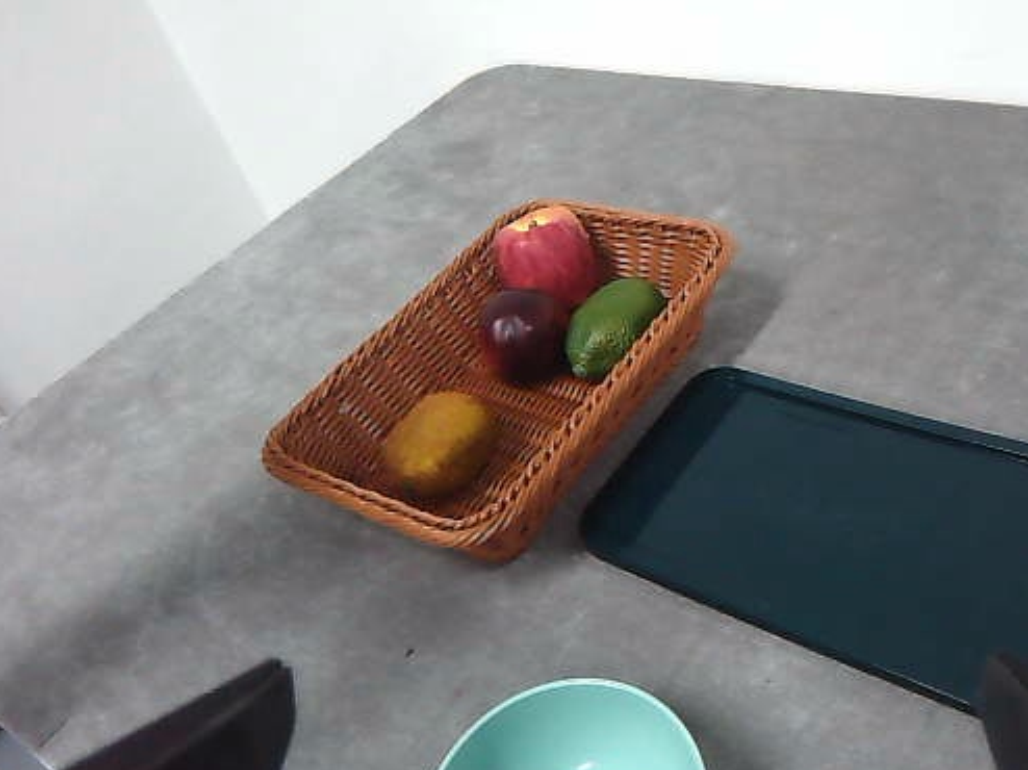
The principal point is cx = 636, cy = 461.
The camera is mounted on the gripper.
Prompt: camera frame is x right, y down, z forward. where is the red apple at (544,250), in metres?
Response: (-0.063, -0.143, 0.635)

